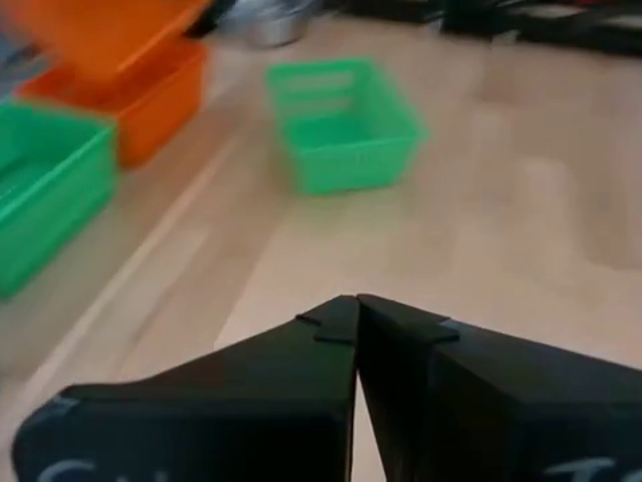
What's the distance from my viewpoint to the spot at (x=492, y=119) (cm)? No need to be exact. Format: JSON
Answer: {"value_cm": 51}
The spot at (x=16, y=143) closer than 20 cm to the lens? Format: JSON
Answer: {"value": false}
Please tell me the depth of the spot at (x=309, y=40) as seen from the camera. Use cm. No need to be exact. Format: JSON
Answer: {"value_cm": 64}
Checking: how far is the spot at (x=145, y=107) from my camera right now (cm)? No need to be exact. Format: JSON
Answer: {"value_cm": 38}
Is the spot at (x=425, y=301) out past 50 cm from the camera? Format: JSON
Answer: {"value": false}
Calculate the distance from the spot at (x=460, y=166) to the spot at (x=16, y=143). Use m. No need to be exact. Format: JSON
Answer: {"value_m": 0.41}
